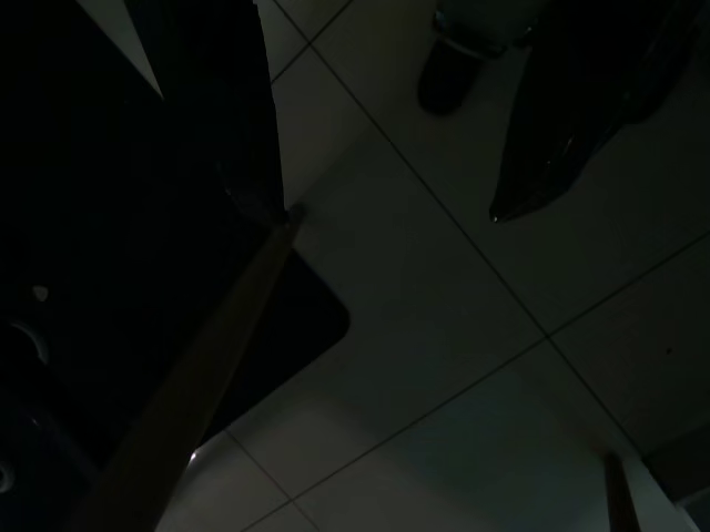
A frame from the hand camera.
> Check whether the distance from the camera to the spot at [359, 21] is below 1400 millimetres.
Yes.
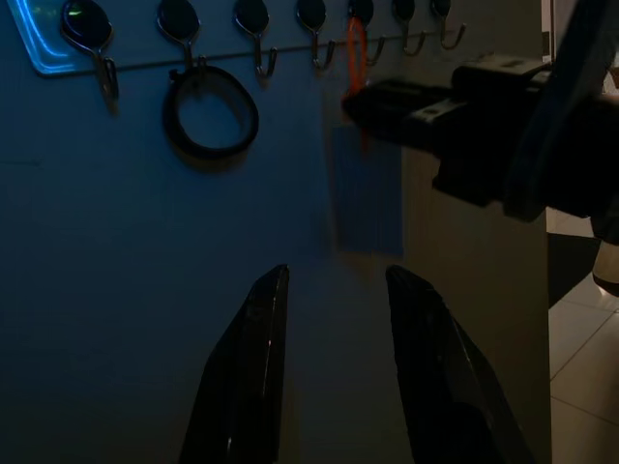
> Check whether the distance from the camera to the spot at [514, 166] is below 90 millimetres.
No.
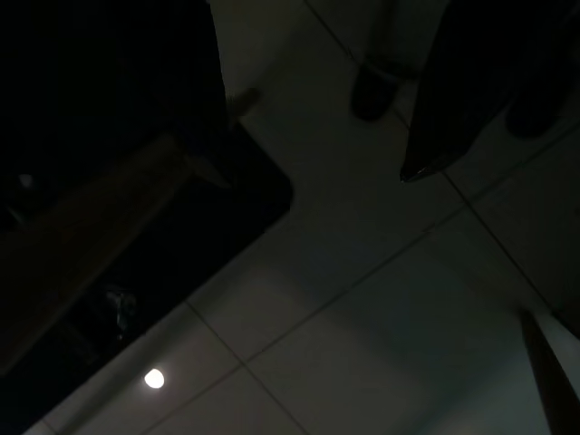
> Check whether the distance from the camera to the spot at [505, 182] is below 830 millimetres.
Yes.
